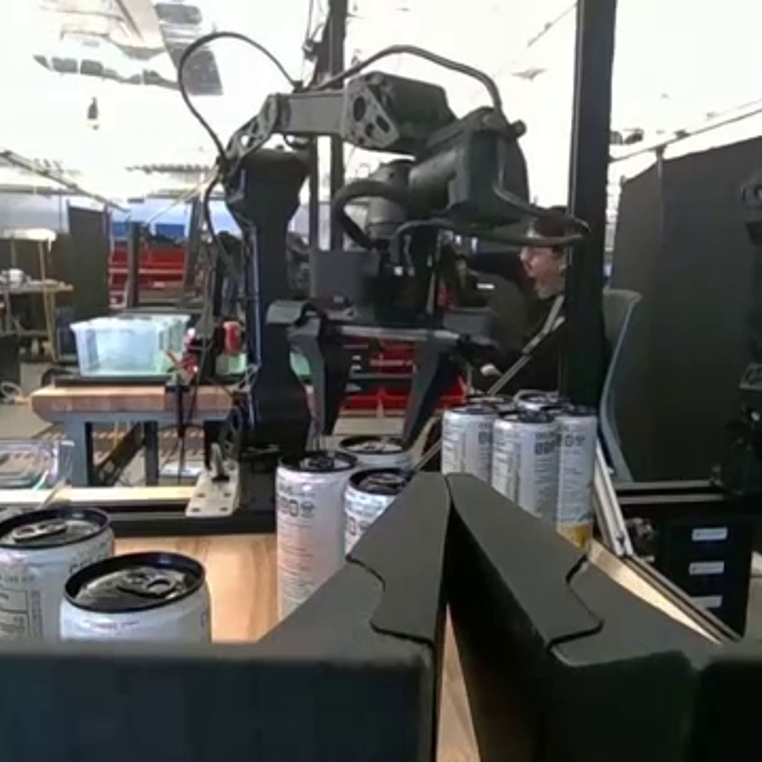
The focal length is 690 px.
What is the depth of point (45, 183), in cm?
476.3
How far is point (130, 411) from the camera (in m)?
1.839
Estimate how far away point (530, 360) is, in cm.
80.4
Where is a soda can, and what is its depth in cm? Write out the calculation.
Location: (138, 595)
Opposite edges: (64, 597), (208, 597)
Size in the image = 208 - 64 = 144 px
Real size ≈ 5.6 cm
Depth = focal length × real size / size in the image = 690 × 5.6 / 144 = 26.8 cm
